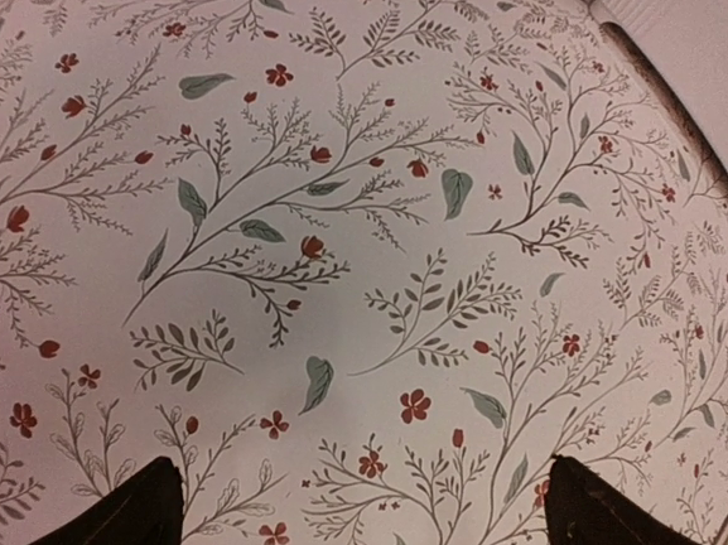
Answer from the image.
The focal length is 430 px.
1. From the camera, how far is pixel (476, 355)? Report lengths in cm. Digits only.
21.8
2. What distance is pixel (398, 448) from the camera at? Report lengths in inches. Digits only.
7.8
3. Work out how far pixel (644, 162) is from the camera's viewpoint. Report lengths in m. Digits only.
0.294
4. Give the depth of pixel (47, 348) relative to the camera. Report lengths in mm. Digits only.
169
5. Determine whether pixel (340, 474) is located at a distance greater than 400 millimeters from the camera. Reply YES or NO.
NO
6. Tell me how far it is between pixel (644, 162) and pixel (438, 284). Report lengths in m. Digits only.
0.225
